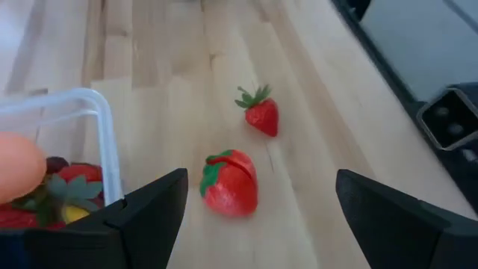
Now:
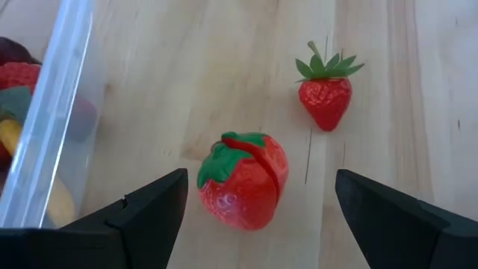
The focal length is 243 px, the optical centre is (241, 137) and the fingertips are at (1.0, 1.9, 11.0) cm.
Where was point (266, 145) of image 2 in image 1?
[233, 154]
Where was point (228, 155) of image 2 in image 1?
[213, 169]
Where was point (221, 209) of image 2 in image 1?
[221, 205]
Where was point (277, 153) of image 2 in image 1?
[242, 156]
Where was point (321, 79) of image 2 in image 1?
[254, 105]
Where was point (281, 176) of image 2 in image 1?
[250, 169]
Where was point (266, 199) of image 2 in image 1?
[246, 186]
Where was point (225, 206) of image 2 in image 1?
[223, 201]
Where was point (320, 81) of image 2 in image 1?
[254, 107]
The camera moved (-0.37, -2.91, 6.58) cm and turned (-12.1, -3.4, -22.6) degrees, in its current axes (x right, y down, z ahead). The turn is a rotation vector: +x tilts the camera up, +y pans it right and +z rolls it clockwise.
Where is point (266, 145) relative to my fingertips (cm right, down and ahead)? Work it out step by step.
Same point in image 1: (233, 154)
Lens distortion: small
Corrected for the turn = (233, 154) rotated by (12.1, 3.4, 22.6) degrees = (251, 102)
Disparity in y = 102 − 145 = -43 px
Pixels from centre = 102 − 137 = -35 px
Depth = (focal length × move down − pixels from centre × move ahead) ÷ disparity = (243 × (-2.91) − (-35) × 6.58) ÷ (-43) = (-707.13 − (-230.3)) ÷ (-43) = -476.83 ÷ (-43) = 11.1 cm
Right of the camera = (x − centre x) × depth ÷ focal length = (266 − 241) × 11.1 ÷ 243 = 1.1 cm
Down from the camera = (y − centre y) × depth ÷ focal length = (145 − 137) × 11.1 ÷ 243 = 0.4 cm
Offset = (right, down, depth) − fingertips = (1.1, 0.4, 11.1) − (1.0, 1.9, 11.0) = (0.1, -1.5, 0.1) cm
Would closing now pinch that exact spot? maybe
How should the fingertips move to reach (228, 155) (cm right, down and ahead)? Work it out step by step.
Same point in image 1: (213, 169)
Lens distortion: small
Corrected for the turn = (213, 169) rotated by (12.1, 3.4, 22.6) degrees = (227, 108)
Disparity in y = 108 − 155 = -47 px
Pixels from centre = 108 − 137 = -29 px
Depth = (focal length × move down − pixels from centre × move ahead) ÷ disparity = (243 × (-2.91) − (-29) × 6.58) ÷ (-47) = (-707.13 − (-190.82)) ÷ (-47) = -516.31 ÷ (-47) = 11.0 cm
Right of the camera = (x − centre x) × depth ÷ focal length = (228 − 241) × 11.0 ÷ 243 = -0.6 cm
Down from the camera = (y − centre y) × depth ÷ focal length = (155 − 137) × 11.0 ÷ 243 = 0.8 cm
Offset = (right, down, depth) − fingertips = (-0.6, 0.8, 11.0) − (1.0, 1.9, 11.0) = (-1.6, -1.1, 0.0) cm
Would closing now pinch that exact spot? maybe
